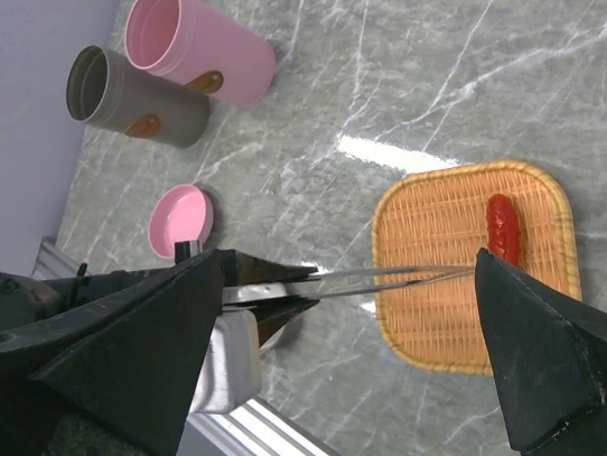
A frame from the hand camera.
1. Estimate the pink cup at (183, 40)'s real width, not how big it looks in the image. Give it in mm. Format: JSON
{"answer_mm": 99}
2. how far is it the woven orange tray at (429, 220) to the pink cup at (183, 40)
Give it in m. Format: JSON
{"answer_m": 0.338}
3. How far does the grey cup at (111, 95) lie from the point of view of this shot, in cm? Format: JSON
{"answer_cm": 54.3}
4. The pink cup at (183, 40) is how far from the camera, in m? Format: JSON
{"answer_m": 0.489}
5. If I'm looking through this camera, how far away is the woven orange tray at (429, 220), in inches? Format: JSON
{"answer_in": 18.2}
